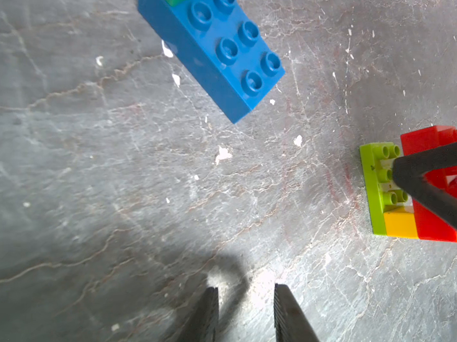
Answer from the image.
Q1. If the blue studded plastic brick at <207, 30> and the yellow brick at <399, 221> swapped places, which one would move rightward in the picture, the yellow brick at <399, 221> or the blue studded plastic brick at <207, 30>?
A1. the blue studded plastic brick

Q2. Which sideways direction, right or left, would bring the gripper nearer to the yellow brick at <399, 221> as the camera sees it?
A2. right

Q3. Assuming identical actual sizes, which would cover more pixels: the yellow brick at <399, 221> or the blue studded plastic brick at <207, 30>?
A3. the blue studded plastic brick

